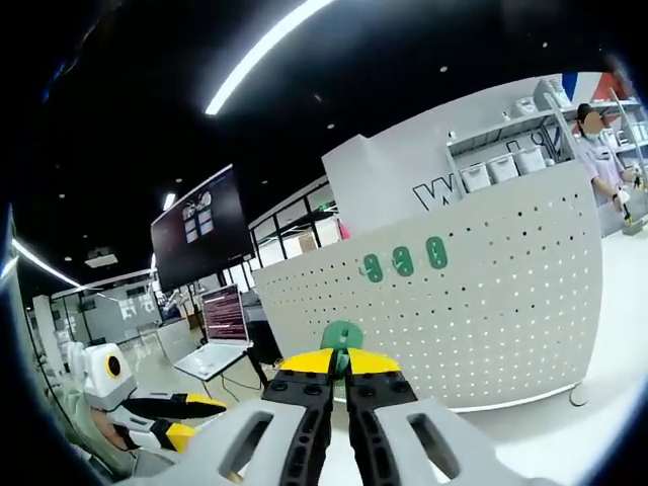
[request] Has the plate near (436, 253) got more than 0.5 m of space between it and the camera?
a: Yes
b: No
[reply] b
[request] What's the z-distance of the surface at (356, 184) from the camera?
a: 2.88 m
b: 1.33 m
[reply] a
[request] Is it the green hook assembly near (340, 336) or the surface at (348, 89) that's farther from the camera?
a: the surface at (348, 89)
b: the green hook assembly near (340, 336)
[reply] a
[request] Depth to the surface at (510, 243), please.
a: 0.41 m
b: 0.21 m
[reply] b
